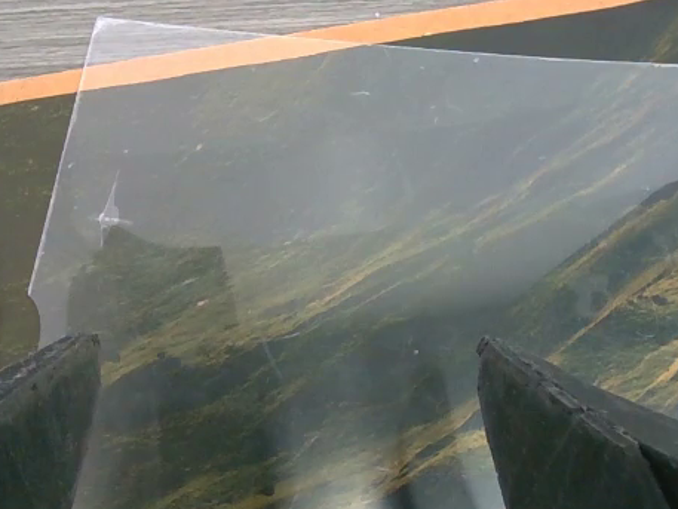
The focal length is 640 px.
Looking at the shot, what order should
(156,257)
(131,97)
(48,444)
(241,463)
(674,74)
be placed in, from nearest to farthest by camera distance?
(48,444), (241,463), (156,257), (131,97), (674,74)

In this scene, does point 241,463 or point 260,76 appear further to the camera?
point 260,76

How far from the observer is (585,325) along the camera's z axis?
0.642 ft

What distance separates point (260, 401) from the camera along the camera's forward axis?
17.8 cm

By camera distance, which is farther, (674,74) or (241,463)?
(674,74)

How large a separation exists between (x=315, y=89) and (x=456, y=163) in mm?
54

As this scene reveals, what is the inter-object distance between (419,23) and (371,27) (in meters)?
0.018

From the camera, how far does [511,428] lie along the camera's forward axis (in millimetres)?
131

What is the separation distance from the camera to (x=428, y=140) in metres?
0.217

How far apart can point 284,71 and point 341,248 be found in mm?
69

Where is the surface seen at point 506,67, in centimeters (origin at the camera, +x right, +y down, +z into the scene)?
(5.8, -6.5, 23.0)

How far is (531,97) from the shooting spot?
226 mm

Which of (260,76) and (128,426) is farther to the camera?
(260,76)

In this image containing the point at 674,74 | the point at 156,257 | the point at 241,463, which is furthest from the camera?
the point at 674,74

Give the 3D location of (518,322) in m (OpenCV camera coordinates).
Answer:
(0.053, 0.020, 0.194)

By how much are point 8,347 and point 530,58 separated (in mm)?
197

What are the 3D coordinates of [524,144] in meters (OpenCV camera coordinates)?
(0.061, -0.036, 0.219)

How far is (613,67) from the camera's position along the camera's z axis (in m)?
0.234

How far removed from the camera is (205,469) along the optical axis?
0.557 feet

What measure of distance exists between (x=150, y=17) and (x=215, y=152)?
6.2 cm

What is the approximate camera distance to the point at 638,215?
21.2 cm

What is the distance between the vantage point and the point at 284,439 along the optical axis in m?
0.175

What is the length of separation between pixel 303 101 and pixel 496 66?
0.070m
